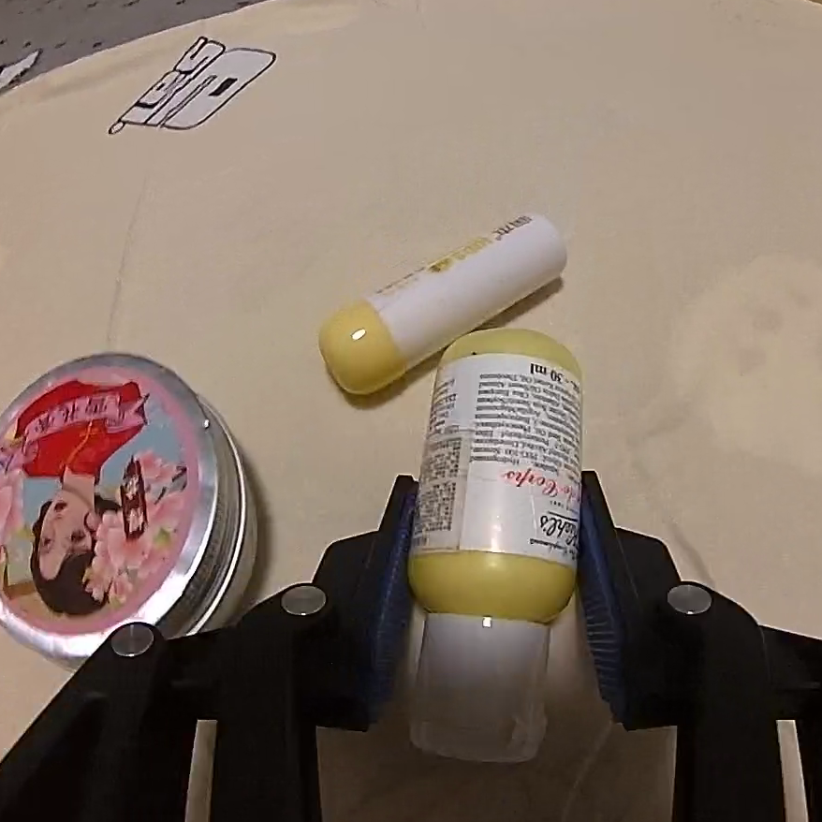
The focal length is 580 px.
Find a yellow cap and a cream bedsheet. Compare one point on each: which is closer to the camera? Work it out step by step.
Yellow cap: pixel (361, 350), depth ≈ 12.7 cm
Cream bedsheet: pixel (683, 119), depth ≈ 21.5 cm
Comparison: 12.7 < 21.5
Closer: yellow cap
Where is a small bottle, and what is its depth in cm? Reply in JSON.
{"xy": [497, 455], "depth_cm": 10.0}
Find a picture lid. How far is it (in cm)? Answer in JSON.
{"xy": [99, 492], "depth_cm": 8.9}
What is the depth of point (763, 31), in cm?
28.6
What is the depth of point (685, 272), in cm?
16.4
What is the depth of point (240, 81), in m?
0.223
